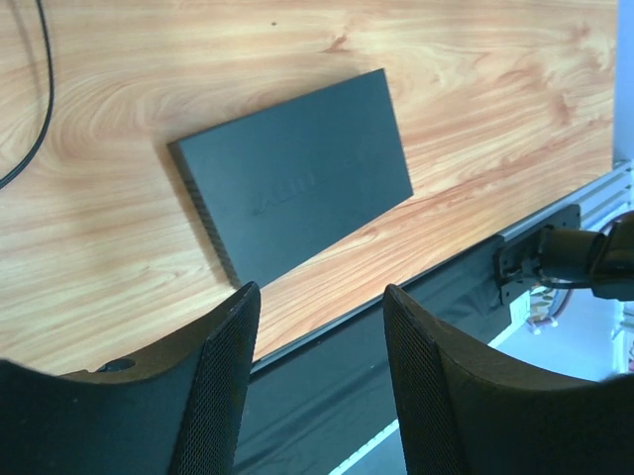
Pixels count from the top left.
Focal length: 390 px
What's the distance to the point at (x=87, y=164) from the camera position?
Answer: about 20.1 cm
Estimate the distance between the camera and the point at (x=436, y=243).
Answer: about 37.5 cm
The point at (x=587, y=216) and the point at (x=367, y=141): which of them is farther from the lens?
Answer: the point at (x=587, y=216)
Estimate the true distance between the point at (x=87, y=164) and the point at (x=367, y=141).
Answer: about 17.4 cm
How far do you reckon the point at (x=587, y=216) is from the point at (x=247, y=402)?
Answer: about 55.7 cm
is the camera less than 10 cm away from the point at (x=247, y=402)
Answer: no
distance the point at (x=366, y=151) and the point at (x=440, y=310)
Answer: about 19.4 cm
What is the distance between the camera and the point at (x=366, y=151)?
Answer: about 27.6 cm
